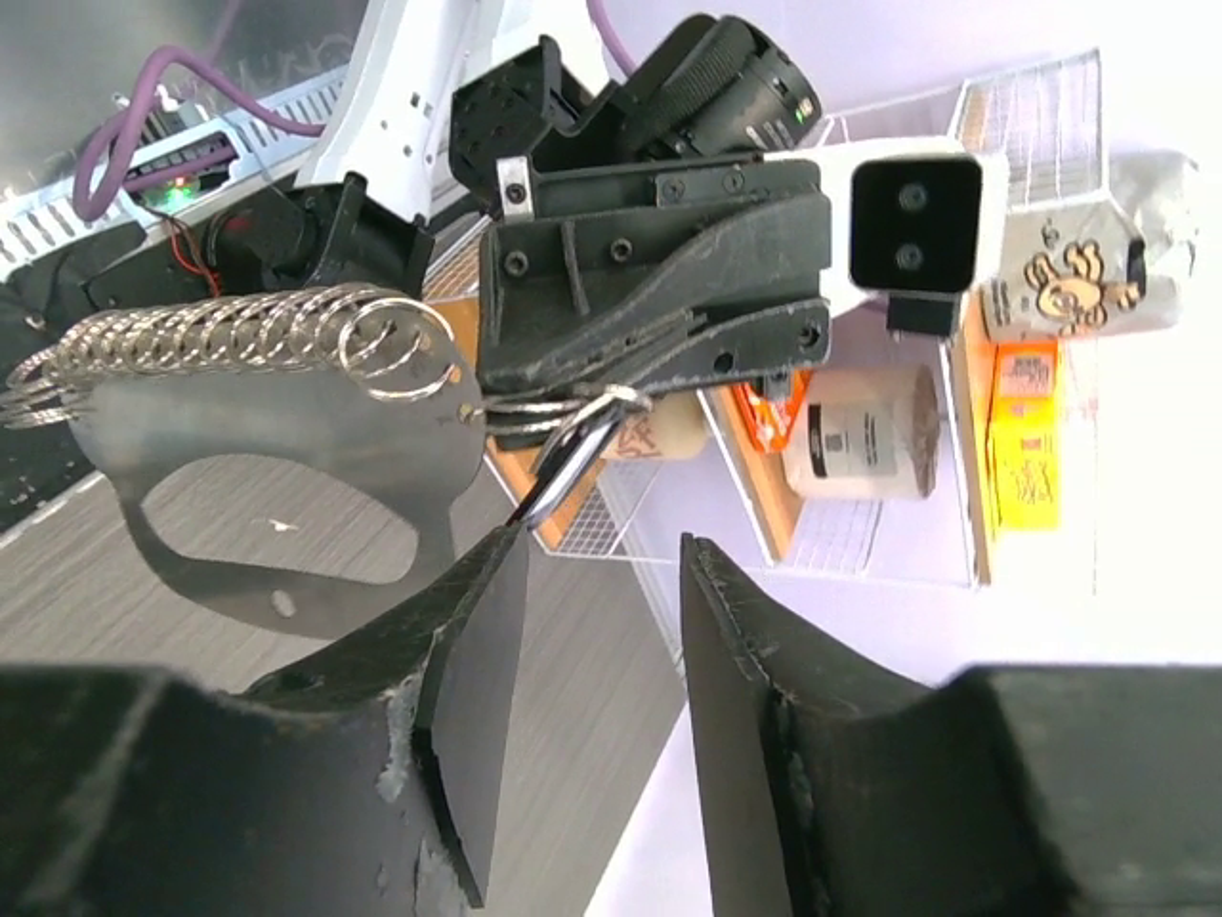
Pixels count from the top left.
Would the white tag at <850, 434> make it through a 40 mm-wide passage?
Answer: nope
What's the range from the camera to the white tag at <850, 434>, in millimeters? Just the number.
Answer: 587
